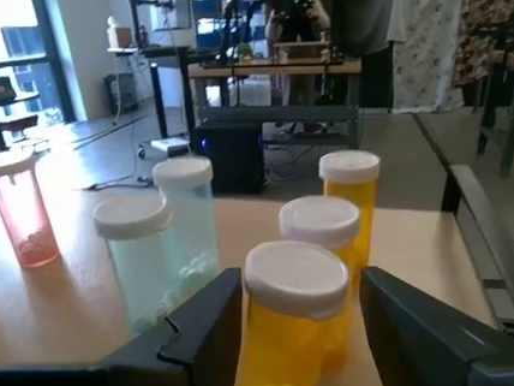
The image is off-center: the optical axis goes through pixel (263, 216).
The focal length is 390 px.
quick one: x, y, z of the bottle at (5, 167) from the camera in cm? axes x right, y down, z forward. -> (-13.6, -2.5, 19.8)
